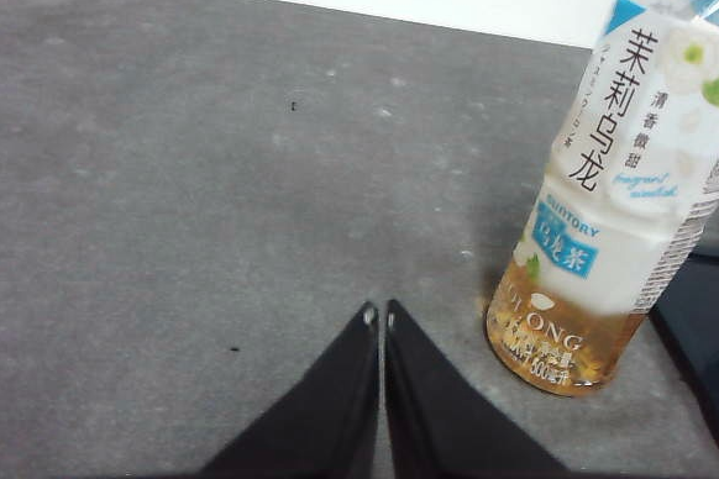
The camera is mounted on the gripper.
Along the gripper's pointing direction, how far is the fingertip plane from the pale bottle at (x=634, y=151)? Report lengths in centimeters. 8.1 centimeters.
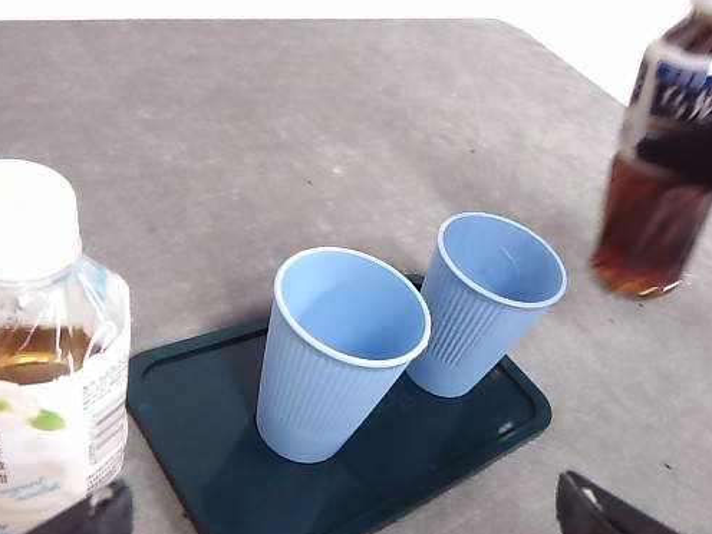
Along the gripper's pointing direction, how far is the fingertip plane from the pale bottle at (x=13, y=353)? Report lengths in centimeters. 6.1 centimeters.
